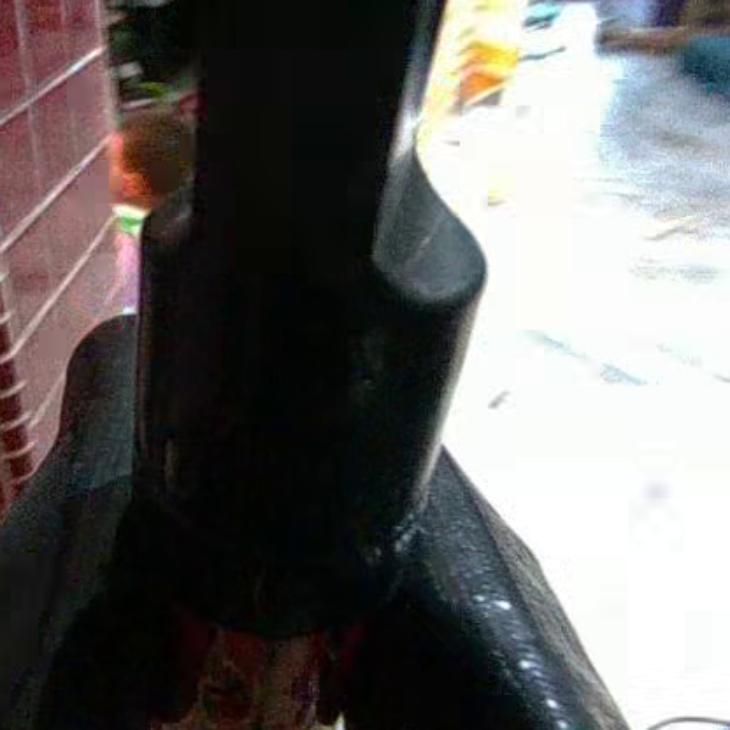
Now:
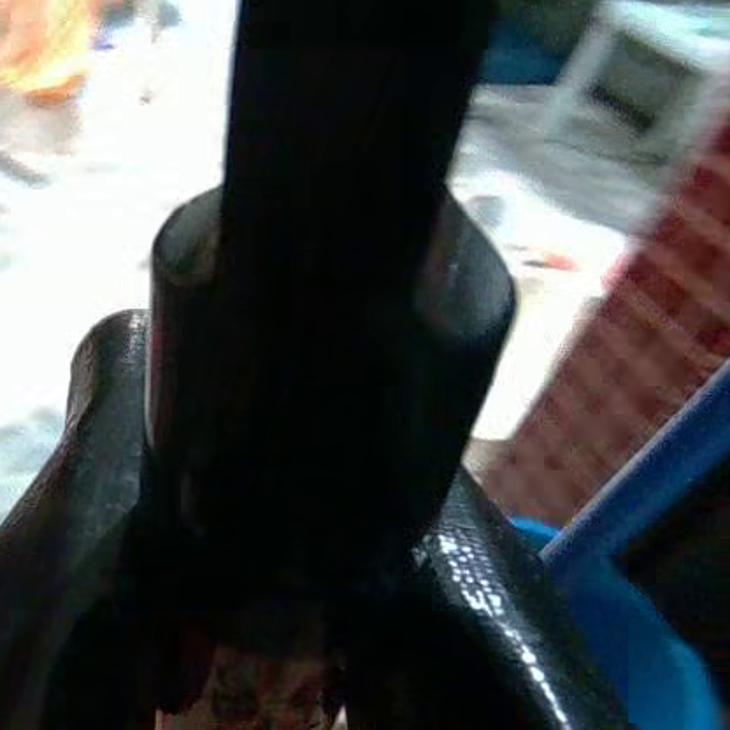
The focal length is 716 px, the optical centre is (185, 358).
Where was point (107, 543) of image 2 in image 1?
on the gripper
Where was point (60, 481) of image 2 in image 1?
on the gripper
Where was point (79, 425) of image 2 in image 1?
on the gripper
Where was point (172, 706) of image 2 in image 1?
on the gripper
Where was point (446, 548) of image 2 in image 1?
on the gripper
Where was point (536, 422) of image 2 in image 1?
out of view
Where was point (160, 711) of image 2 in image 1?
on the gripper
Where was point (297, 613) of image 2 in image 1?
on the gripper
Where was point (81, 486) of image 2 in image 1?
on the gripper
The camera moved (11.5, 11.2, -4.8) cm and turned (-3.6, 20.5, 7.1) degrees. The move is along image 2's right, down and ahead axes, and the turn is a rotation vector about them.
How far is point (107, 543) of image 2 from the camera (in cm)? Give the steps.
In image 1: it moves with the camera, so can't triangulate
Estimated depth ≈ 6.0 cm
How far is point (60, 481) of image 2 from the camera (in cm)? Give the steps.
In image 1: it moves with the camera, so can't triangulate
Estimated depth ≈ 6.6 cm
